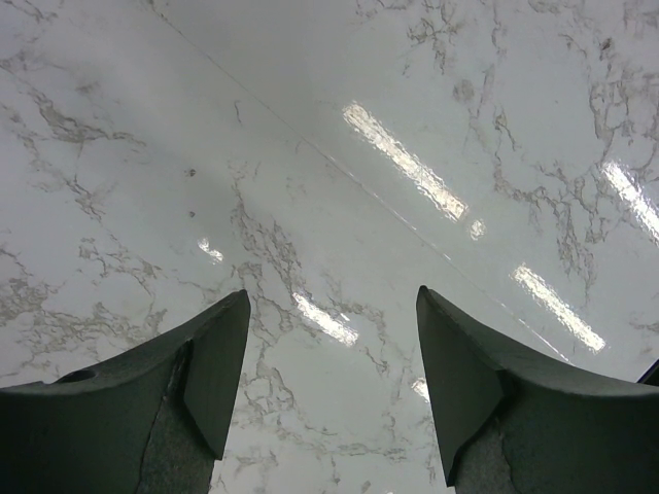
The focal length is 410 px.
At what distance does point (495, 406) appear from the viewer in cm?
7.8

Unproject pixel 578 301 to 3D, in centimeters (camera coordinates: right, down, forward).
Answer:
(17.8, 3.9, 29.4)

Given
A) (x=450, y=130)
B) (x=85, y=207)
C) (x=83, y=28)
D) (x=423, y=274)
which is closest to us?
(x=83, y=28)

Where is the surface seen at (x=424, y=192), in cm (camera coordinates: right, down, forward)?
(5.4, -3.4, 24.6)

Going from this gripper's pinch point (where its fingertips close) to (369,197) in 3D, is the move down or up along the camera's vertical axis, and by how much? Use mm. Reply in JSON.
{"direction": "up", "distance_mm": 49}

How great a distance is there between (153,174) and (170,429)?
6.47 inches

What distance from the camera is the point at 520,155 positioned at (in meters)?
0.253

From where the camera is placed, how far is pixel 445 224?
25.5 centimetres

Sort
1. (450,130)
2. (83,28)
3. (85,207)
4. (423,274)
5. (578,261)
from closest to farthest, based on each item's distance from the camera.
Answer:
(83,28) → (85,207) → (450,130) → (423,274) → (578,261)

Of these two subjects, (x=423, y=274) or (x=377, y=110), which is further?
(x=423, y=274)

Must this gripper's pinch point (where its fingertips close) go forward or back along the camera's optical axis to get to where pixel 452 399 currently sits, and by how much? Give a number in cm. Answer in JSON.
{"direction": "back", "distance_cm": 4.3}

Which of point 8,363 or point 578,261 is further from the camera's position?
point 578,261

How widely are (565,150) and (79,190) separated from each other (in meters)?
0.287

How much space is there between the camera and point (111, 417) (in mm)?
60

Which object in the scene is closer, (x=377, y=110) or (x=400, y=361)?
(x=377, y=110)

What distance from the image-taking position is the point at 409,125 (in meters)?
0.233

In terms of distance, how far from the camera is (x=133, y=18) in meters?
0.191

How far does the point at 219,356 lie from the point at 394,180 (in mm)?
160

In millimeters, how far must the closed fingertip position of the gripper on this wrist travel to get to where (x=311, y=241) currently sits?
95

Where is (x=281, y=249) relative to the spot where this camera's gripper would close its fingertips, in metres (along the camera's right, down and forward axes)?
(-0.030, -0.018, 0.089)

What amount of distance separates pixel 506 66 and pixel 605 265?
16.3 centimetres

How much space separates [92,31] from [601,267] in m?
0.345

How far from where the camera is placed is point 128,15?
0.190 meters

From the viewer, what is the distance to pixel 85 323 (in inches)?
8.92

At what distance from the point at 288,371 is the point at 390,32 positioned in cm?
21.0

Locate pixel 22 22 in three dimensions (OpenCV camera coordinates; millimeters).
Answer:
(-143, -103, 183)

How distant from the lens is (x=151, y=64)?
0.650ft
